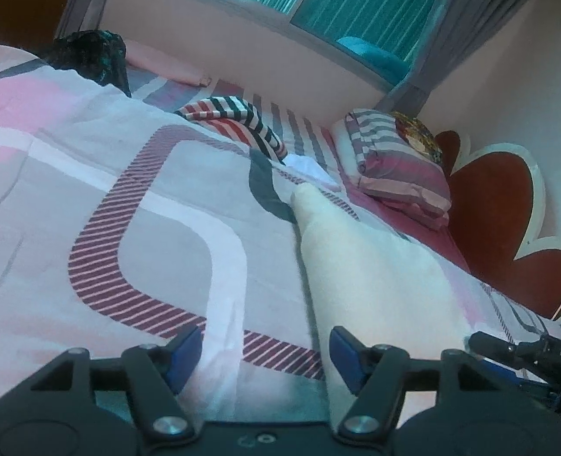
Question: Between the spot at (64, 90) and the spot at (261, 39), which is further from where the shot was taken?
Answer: the spot at (261, 39)

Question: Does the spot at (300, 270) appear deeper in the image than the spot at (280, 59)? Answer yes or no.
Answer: no

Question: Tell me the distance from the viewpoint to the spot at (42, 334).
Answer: ~10.9 cm

